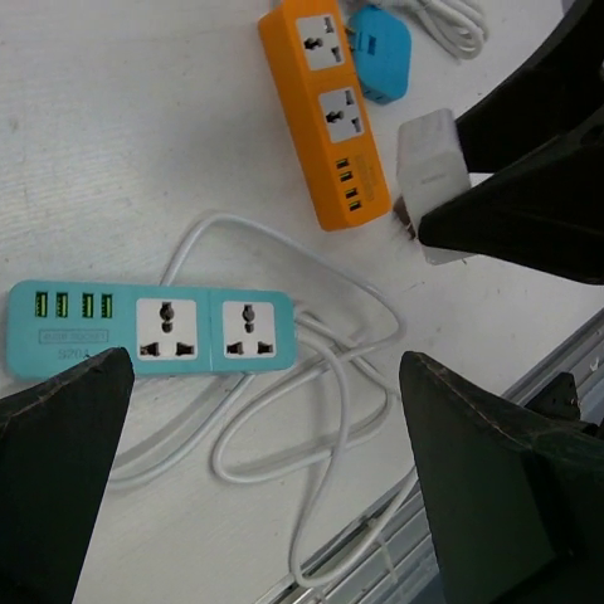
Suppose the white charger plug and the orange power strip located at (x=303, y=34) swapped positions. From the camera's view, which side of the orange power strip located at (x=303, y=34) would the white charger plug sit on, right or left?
left
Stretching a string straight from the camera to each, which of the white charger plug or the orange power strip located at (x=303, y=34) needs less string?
the white charger plug
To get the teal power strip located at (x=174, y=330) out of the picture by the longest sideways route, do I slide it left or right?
right
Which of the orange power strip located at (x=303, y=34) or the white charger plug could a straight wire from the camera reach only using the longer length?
the orange power strip
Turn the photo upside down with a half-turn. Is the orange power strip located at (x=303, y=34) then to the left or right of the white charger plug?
right
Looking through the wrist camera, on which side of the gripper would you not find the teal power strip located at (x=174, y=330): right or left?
right
